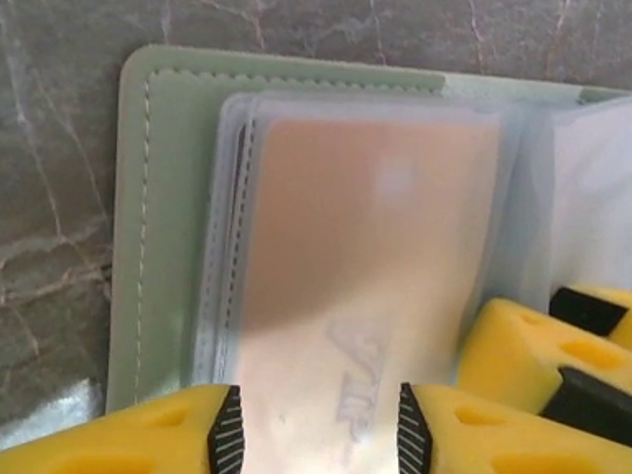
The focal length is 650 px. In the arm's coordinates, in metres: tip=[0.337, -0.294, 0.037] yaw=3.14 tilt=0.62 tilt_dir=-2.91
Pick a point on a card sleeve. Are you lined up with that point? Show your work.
Card sleeve: at (224, 274)
Going straight down, the gripper lands at: (264, 361)
Offset right in the image ~ -0.005 m
Offset up in the image ~ 0.017 m
Image right, in the arm's axes = (cos(yaw), sin(yaw)) = (cos(3.14), sin(3.14)) = (-1.000, 0.002)
Image up, in the arm's axes = (-sin(yaw), cos(yaw)) = (-0.002, -1.000)
Move = offset right * image right + offset up * image up = -0.005 * (-1.000, 0.002) + 0.017 * (-0.002, -1.000) = (0.005, -0.017) m
New position = tip + move = (0.337, -0.294) + (0.005, -0.017) = (0.342, -0.311) m
Distance to move = sqrt(0.005**2 + (-0.017)**2) = 0.018 m
Lined up (within 0.02 m)? 0.018 < 0.02, so yes
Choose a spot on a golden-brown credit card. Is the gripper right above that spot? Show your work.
Golden-brown credit card: at (369, 224)
Going straight down, the gripper lands at: (264, 361)
Offset right in the image ~ 0.022 m
Offset up in the image ~ 0.019 m
Image right, in the arm's axes = (cos(yaw), sin(yaw)) = (cos(3.14), sin(3.14)) = (-1.000, 0.002)
Image up, in the arm's axes = (-sin(yaw), cos(yaw)) = (-0.002, -1.000)
Move = offset right * image right + offset up * image up = 0.022 * (-1.000, 0.002) + 0.019 * (-0.002, -1.000) = (-0.022, -0.019) m
New position = tip + move = (0.337, -0.294) + (-0.022, -0.019) = (0.315, -0.313) m
Distance to move = sqrt((-0.022)**2 + (-0.019)**2) = 0.029 m
Lined up (within 0.02 m)? 0.029 >= 0.02, so no
